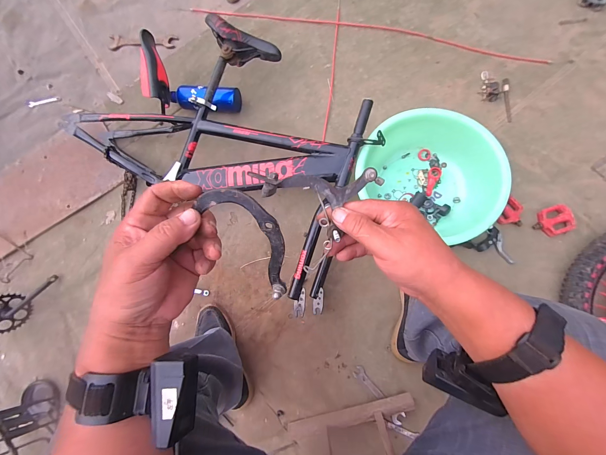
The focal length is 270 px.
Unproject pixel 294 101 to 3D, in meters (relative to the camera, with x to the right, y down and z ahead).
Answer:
(-0.027, -0.404, 0.875)

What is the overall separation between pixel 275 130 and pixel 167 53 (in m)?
0.475

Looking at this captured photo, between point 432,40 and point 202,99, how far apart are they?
74.8 cm

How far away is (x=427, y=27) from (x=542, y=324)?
1011mm

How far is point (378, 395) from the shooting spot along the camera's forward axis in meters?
0.690

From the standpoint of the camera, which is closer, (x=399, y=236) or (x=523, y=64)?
(x=399, y=236)

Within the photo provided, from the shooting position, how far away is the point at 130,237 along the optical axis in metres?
0.234

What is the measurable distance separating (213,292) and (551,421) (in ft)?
2.393

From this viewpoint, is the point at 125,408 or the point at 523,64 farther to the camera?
the point at 523,64

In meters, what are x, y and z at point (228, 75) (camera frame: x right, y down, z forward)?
(-0.242, -0.493, 0.882)

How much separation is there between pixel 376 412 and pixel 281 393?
0.782 feet

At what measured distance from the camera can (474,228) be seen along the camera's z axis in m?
0.681

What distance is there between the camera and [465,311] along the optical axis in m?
0.230

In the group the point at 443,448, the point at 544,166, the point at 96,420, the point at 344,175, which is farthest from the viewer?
the point at 544,166

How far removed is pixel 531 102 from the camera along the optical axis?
82.1cm

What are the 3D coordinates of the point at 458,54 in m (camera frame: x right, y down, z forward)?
(0.496, -0.551, 0.870)

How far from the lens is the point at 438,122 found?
746 millimetres

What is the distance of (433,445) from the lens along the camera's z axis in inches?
13.11

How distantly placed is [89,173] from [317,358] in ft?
2.887

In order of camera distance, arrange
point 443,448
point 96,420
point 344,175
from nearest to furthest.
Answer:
point 96,420 → point 443,448 → point 344,175

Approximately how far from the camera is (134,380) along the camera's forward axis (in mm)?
229

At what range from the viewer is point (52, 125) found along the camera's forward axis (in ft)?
2.930

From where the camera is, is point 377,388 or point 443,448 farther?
point 377,388
